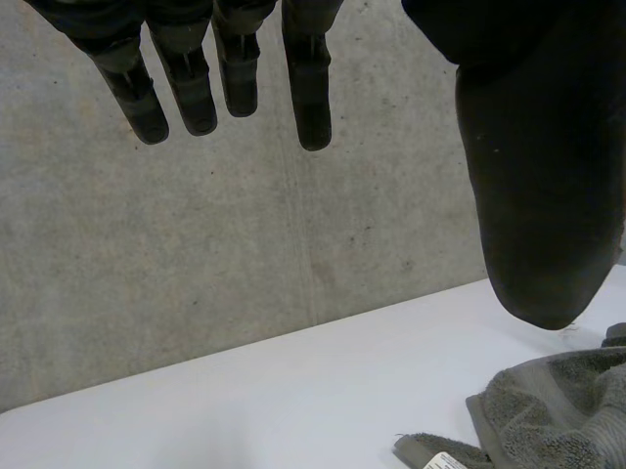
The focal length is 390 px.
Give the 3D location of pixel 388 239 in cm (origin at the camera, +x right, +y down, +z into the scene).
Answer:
(14.9, 0.4, 76.8)

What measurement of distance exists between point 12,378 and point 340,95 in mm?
721

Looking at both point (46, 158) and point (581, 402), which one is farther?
point (46, 158)

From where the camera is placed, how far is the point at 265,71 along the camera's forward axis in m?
0.653

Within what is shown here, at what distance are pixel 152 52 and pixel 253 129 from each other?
193mm

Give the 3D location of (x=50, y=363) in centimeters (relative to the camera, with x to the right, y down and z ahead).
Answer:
(-42.7, 20.5, 61.6)

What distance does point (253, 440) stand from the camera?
0.463m

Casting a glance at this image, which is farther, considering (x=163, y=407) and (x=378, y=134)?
(x=378, y=134)

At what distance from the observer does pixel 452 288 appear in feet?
2.697

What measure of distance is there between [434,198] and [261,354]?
0.457 metres

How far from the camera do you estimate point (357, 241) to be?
748 mm

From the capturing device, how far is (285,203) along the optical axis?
2.278ft

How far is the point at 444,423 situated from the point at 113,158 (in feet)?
1.965

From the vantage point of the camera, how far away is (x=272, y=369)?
1.999 feet

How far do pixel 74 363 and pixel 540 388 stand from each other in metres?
0.677

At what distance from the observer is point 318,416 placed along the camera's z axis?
0.486m

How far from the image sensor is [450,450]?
0.377 meters

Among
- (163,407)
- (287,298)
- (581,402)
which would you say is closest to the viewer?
(581,402)

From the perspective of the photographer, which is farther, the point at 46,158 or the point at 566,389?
the point at 46,158

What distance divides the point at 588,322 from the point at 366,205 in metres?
0.406

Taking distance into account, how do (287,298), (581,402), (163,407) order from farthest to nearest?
(287,298)
(163,407)
(581,402)

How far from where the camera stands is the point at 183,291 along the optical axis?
2.174ft

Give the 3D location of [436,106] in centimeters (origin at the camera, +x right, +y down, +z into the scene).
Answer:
(24.3, -26.2, 75.8)
